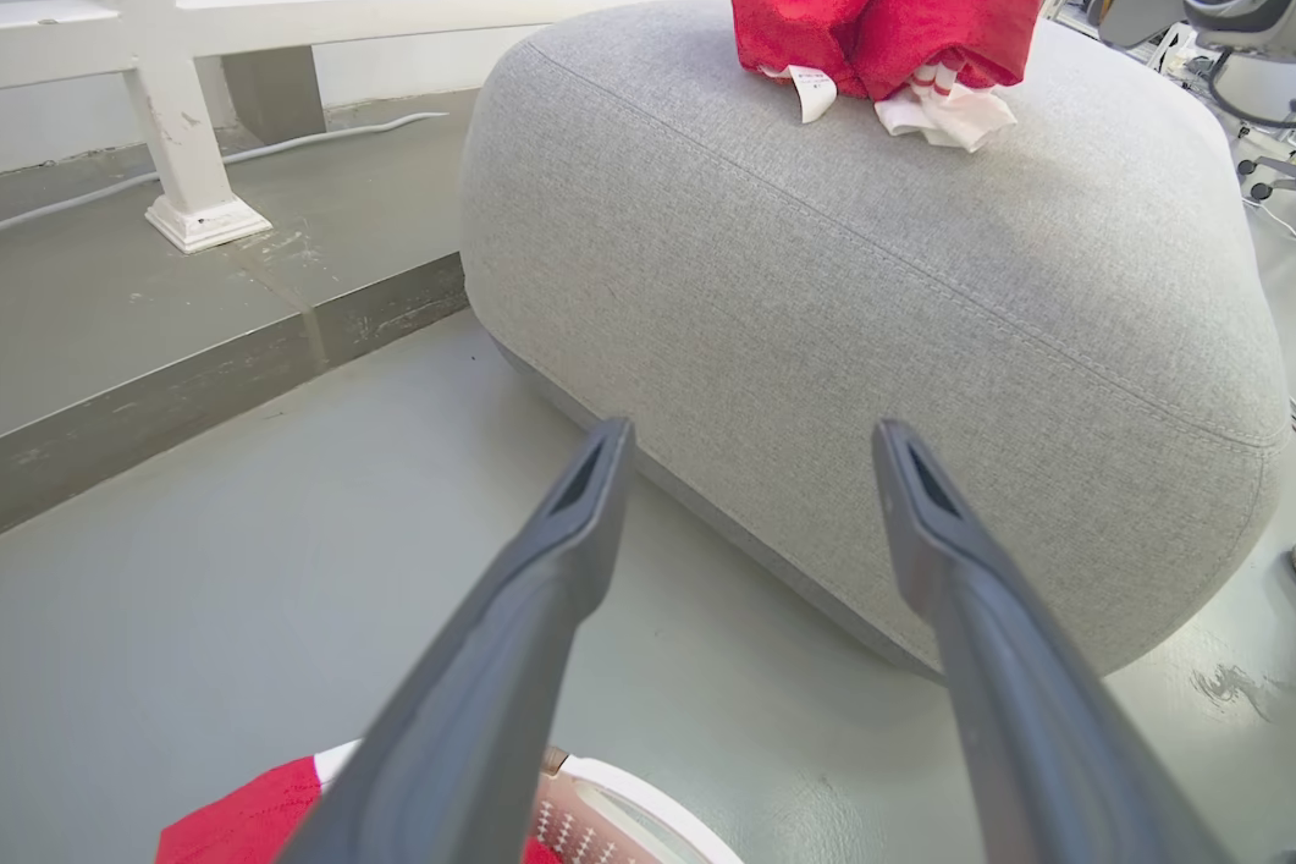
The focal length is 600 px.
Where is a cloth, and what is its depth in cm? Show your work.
Position in the image: (876, 34)
Edge pixels: (745, 67), (1024, 67)
Size in the image = 1024 - 745 = 279 px
Physical size ~ 15.2 cm
Distance = focal length * physical size / size in the image = 600 * 15.2 / 279 = 32.7 cm
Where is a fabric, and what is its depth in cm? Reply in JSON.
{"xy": [767, 279], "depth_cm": 31.9}
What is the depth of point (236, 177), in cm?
58.1
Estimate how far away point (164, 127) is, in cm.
44.4
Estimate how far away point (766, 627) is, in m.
0.49
